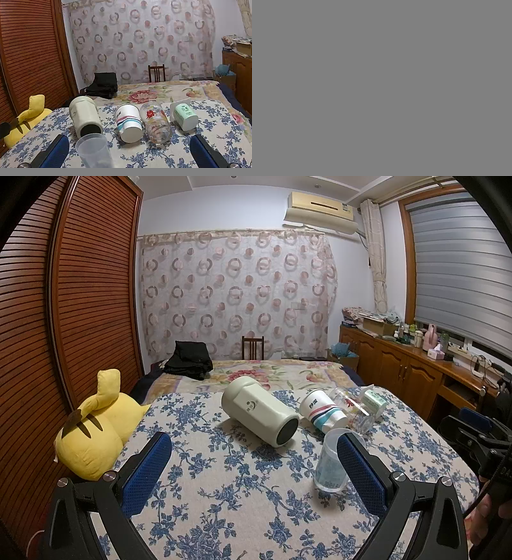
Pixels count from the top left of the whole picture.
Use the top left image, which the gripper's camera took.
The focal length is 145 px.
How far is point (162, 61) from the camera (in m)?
2.107
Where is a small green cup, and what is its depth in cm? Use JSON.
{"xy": [185, 115], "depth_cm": 32.0}
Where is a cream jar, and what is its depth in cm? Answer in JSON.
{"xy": [85, 117], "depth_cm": 34.4}
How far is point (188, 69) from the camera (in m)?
2.051
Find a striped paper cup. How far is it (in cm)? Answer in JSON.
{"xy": [128, 121], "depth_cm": 32.7}
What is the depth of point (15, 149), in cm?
33.8
